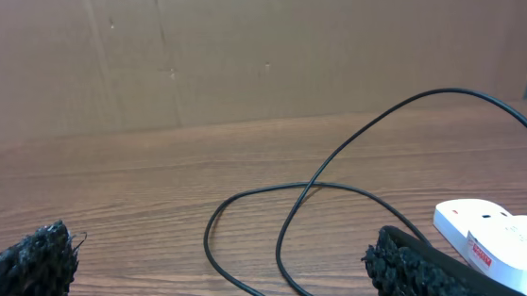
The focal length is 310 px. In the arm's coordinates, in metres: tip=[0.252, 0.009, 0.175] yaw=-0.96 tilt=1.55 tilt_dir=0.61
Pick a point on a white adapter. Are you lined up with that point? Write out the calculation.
White adapter: at (488, 234)
Where the gripper would land if lowered vertically: below the picture
Offset right in the picture ~ 0.195 m
Offset up in the picture ~ 0.117 m
Picture right, in the arm's axes = (cos(yaw), sin(yaw)) = (cos(-0.96), sin(-0.96)) = (0.574, -0.819)
Picture up, in the arm's axes = (-sin(yaw), cos(yaw)) = (0.819, 0.574)
Move = offset right * picture right + offset up * picture up = 0.195 * (0.574, -0.819) + 0.117 * (0.819, 0.574) = (0.208, -0.093) m
Target = tip + move = (0.252, 0.009) + (0.208, -0.093) = (0.460, -0.084) m
Distance to move = sqrt(0.208**2 + (-0.093)**2) = 0.228 m
Lined up (within 0.02 m)? 0.228 >= 0.02, so no
